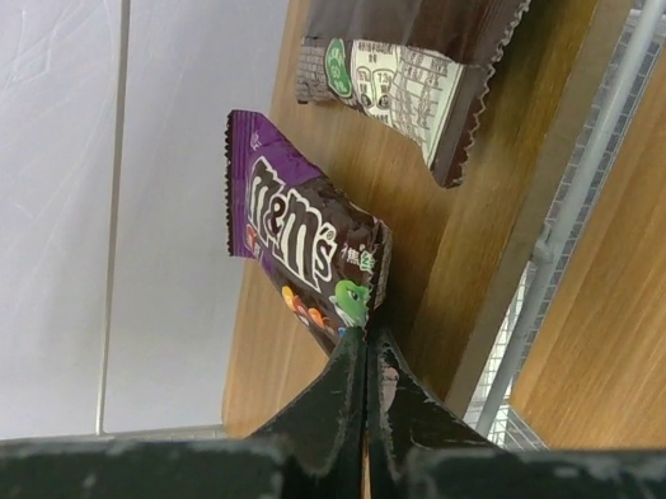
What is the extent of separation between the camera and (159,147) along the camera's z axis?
402 mm

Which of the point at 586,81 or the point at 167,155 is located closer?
the point at 586,81

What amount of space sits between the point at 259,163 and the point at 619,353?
29.0 centimetres

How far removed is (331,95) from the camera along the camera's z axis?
16.5cm

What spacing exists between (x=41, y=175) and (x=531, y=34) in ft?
1.158

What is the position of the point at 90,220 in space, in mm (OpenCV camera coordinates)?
(-166, -20, 392)

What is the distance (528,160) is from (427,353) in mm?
56

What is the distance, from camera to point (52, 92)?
370mm

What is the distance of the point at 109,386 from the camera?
1.345ft

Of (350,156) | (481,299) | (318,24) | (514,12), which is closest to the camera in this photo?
(514,12)

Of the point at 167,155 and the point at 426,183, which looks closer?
the point at 426,183

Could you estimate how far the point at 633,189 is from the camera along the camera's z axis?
0.346 meters

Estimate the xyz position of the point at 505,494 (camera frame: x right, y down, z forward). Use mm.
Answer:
(10, 14, 30)

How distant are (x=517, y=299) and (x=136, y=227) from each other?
33.7 cm

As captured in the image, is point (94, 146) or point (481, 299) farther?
point (94, 146)

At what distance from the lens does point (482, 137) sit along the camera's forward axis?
122mm

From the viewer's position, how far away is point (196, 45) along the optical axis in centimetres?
40.1

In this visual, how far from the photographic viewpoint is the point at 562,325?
39.5 centimetres

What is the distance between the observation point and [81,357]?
1.316 ft

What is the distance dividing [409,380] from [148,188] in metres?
0.343

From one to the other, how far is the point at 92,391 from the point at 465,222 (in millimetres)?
362

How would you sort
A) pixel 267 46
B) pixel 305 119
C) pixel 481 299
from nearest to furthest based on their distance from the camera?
pixel 481 299 < pixel 305 119 < pixel 267 46

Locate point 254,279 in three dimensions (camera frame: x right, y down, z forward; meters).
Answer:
(-0.040, 0.016, 0.291)
